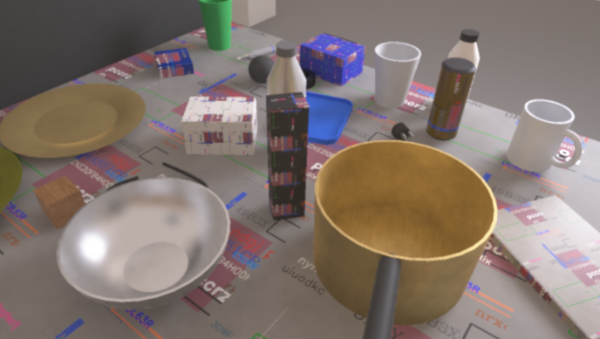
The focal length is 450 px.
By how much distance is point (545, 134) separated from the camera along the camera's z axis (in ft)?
2.25

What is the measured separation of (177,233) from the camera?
597 mm

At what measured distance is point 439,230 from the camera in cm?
61.8

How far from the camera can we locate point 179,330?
495mm

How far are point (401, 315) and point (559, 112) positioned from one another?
447mm

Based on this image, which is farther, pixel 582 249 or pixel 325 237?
pixel 582 249

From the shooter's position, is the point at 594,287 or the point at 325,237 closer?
the point at 325,237

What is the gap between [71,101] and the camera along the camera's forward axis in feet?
2.82

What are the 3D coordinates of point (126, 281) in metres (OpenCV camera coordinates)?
(-0.208, 0.135, 0.539)

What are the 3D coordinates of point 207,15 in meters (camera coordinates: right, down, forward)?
(-0.204, -0.341, 1.000)

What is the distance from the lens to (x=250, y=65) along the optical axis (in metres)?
0.91

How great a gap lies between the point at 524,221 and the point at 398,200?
170mm

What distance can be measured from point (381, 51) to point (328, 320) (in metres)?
0.54

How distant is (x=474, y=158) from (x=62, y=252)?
0.62m

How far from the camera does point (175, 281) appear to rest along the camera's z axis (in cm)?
54.2

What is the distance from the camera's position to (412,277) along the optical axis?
45.1 cm
